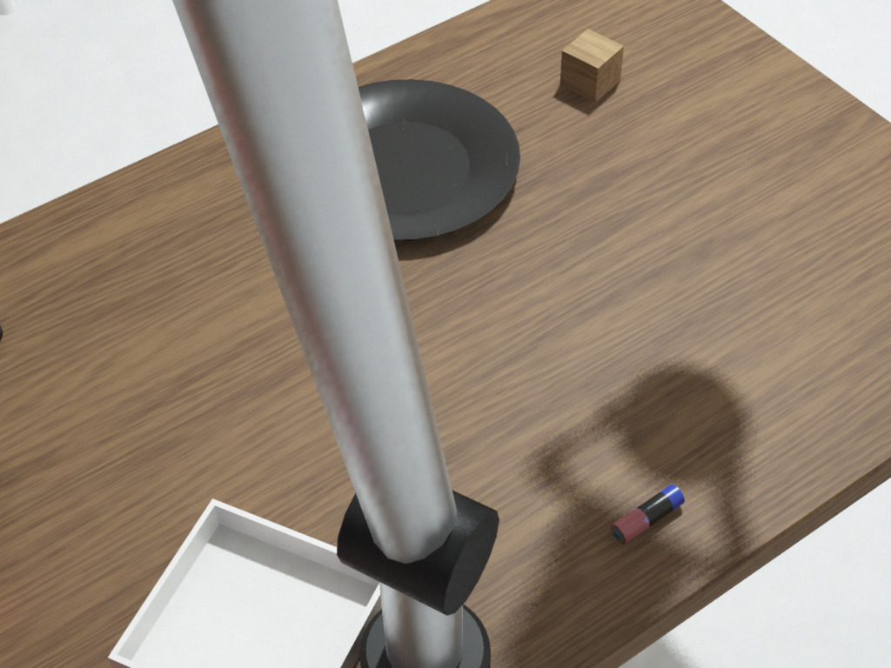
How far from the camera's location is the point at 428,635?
0.749 m

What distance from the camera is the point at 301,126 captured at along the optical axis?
406 mm

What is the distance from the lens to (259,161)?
1.379 ft

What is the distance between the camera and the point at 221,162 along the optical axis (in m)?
1.117

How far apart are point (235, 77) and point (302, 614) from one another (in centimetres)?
52.7

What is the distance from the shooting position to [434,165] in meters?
1.105

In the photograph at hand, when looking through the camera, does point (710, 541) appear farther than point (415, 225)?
No

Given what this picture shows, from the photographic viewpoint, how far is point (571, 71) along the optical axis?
3.776ft

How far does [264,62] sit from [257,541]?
1.809 ft

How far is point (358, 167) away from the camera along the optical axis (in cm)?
43.8

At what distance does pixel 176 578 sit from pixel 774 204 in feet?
1.733

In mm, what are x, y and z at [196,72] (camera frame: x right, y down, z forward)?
(-379, -397, 2152)

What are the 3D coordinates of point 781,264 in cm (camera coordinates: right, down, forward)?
(24.6, -5.1, 103.7)

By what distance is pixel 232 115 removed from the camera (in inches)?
15.92

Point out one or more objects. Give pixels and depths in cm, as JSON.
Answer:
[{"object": "block", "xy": [591, 65], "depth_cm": 113.1}, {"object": "plate", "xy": [438, 155], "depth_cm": 111.2}]

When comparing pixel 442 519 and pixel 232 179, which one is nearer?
pixel 442 519

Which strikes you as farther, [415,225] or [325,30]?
[415,225]

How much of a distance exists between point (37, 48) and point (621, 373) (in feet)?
4.951
